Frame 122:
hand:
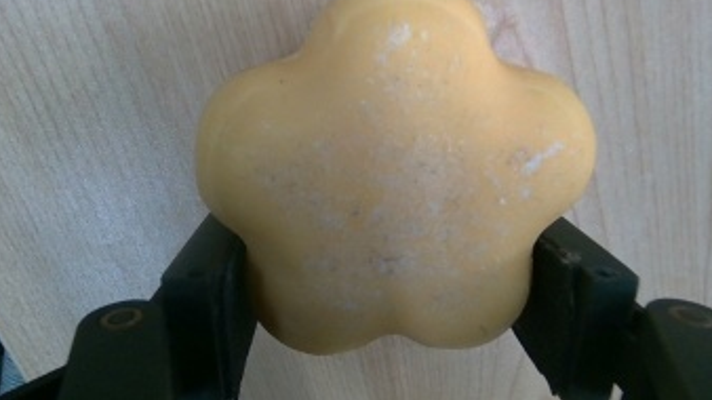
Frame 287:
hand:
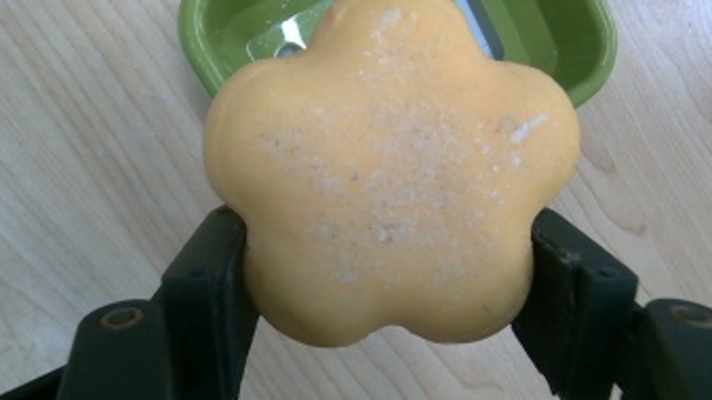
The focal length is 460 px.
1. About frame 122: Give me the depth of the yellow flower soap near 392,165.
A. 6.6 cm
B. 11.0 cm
A
